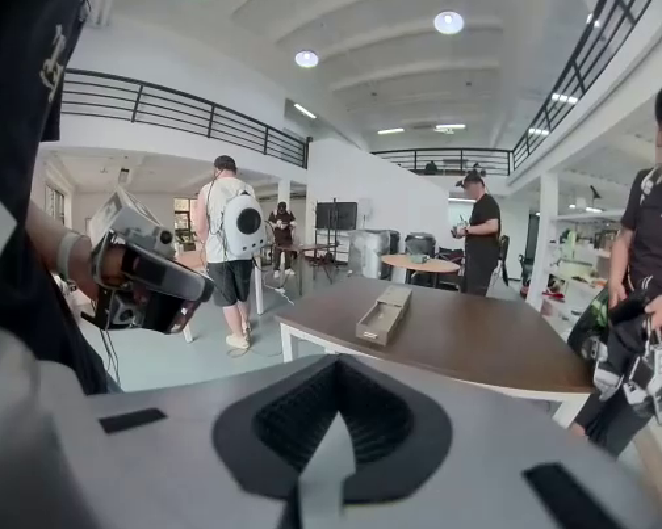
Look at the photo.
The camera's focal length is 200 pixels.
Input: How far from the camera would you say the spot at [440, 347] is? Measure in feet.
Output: 1.9
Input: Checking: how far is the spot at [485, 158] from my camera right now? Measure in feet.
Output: 15.0
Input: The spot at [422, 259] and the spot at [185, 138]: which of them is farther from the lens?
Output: spot at [185, 138]
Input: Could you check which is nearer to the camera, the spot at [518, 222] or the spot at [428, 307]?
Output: spot at [428, 307]
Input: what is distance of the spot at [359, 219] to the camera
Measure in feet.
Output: 16.1
